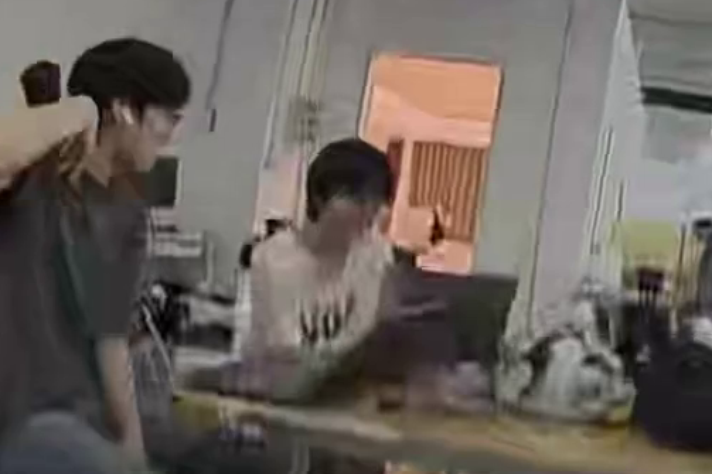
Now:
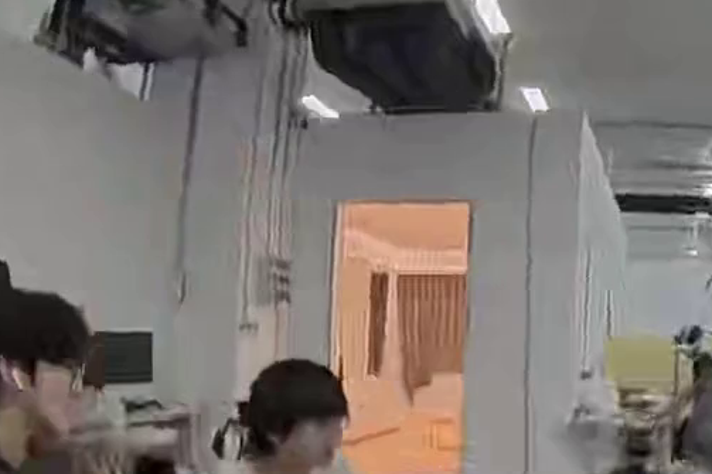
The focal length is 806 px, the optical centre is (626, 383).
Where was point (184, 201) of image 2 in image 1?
[222, 37]
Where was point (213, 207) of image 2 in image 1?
[249, 45]
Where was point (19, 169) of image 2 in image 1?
out of view
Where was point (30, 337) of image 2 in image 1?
[129, 80]
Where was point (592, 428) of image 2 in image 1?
[597, 296]
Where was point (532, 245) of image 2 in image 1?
[558, 115]
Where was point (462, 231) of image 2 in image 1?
[491, 95]
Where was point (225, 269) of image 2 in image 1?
[256, 105]
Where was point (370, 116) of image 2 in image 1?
out of view
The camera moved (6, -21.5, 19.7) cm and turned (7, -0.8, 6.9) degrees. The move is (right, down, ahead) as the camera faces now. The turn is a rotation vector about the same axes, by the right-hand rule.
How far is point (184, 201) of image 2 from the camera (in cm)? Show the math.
Match in image 1: (222, 37)
Lens distortion: too large to triangulate
Depth by eye ≈ 527.1 cm
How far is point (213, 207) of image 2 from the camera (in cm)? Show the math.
Match in image 1: (249, 45)
Lens distortion: too large to triangulate
Depth by eye ≈ 531.5 cm
